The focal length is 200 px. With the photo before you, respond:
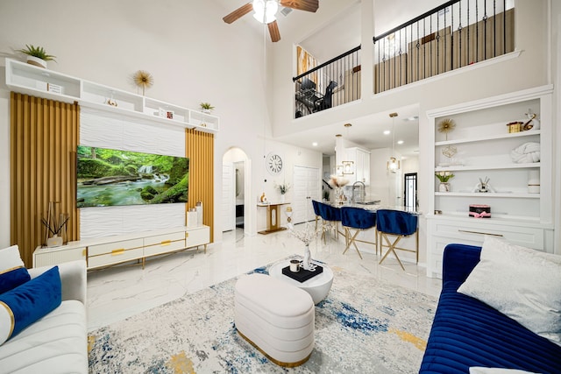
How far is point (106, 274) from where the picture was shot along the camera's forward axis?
2959 mm

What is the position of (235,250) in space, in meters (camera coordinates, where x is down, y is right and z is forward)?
(1.27, -0.90, 4.05)

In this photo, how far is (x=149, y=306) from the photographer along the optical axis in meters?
2.18

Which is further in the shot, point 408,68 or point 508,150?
point 408,68

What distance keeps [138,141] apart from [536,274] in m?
4.71

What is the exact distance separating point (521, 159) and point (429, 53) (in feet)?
7.88

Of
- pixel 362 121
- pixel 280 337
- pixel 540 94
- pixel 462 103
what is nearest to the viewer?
pixel 280 337

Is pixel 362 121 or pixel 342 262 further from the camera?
pixel 362 121

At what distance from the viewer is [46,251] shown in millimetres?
2416

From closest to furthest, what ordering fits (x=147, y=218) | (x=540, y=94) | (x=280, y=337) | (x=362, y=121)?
(x=280, y=337) → (x=540, y=94) → (x=147, y=218) → (x=362, y=121)

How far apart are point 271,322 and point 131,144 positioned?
11.5 ft

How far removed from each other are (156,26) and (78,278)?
4244 mm

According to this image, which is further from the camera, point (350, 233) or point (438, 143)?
point (350, 233)

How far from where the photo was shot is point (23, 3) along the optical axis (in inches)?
103

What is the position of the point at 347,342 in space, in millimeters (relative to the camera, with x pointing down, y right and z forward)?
(1282, 554, 1681)

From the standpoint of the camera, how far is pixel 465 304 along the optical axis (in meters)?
1.41

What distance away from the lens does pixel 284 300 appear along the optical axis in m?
1.49

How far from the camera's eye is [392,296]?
2.36m

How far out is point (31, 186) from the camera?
2.60 meters

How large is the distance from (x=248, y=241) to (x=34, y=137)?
147 inches

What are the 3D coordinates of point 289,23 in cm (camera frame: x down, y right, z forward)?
(-411, 23, 510)

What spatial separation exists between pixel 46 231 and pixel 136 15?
367 centimetres

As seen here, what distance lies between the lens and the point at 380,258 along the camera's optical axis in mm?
3541
